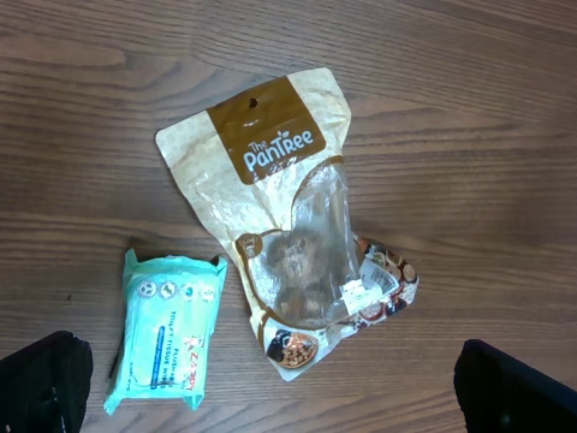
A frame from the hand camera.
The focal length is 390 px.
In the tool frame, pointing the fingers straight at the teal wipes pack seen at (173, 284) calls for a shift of 7.2 cm left and 10.2 cm down.
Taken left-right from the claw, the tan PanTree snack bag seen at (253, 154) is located 1.2 cm left.
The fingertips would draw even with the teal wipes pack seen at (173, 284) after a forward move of 17.0 cm.
